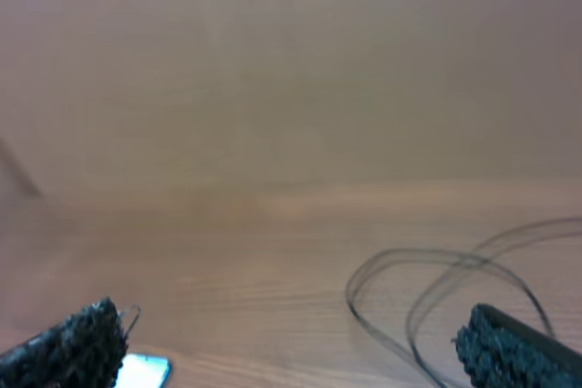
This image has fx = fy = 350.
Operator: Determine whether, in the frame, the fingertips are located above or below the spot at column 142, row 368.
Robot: above
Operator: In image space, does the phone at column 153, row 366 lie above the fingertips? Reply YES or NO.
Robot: NO
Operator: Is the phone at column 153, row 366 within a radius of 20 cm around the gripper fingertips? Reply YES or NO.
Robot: NO
